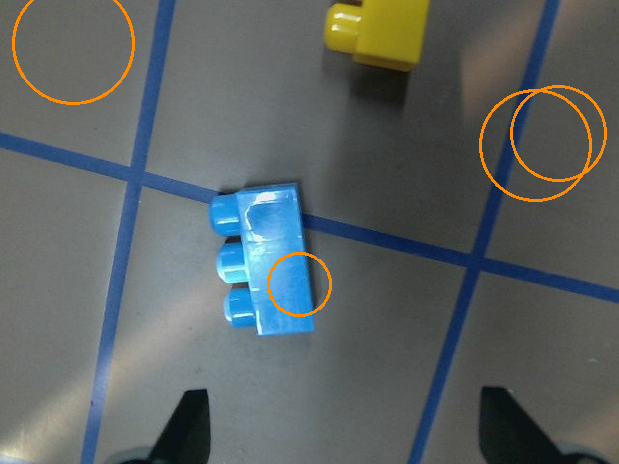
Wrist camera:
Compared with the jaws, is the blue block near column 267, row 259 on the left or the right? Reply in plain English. Confirmed: left.
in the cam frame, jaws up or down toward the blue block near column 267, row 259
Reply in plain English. Up, in its own frame.
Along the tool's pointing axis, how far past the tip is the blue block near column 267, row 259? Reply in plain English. Approximately 122 millimeters.
